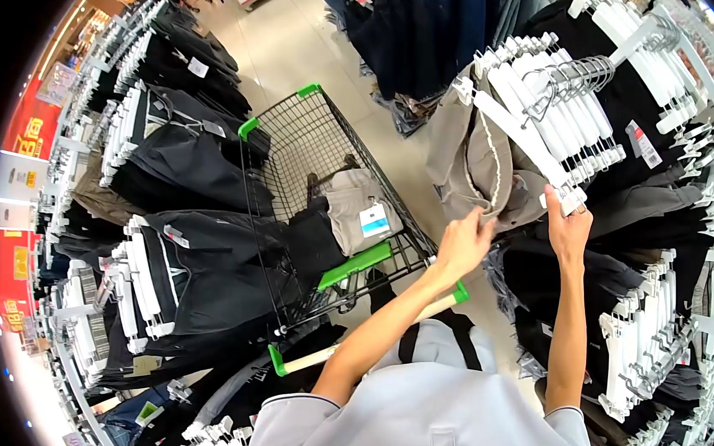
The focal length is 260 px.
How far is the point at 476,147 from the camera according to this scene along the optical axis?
19.22 inches

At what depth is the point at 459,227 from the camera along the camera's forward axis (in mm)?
405

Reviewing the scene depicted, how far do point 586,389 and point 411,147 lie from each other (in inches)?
59.05

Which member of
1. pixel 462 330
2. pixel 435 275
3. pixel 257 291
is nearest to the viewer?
pixel 435 275

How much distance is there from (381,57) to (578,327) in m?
0.992

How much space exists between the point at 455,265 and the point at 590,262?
37.4 centimetres

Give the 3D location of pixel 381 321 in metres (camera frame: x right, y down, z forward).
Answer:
(0.037, 0.158, 0.397)

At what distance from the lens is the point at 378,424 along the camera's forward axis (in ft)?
0.738

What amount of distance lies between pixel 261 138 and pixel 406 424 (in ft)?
3.667

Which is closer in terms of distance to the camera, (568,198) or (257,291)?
(568,198)

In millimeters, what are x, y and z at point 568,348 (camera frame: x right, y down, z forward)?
(338, 199, 280)

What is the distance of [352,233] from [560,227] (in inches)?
27.23

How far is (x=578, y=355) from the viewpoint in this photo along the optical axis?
0.270 meters

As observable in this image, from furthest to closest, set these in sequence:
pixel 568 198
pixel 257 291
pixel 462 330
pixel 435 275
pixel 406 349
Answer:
1. pixel 257 291
2. pixel 462 330
3. pixel 406 349
4. pixel 435 275
5. pixel 568 198

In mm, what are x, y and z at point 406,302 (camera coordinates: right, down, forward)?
(80, 129, 405)

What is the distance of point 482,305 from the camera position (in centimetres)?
135.6

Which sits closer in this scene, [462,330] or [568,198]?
[568,198]

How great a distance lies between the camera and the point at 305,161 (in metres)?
1.165

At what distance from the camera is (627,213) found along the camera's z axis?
318mm

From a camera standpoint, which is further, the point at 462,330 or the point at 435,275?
the point at 462,330

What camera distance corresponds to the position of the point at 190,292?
55.3cm

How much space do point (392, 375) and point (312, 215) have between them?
695mm

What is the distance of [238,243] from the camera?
0.806 meters
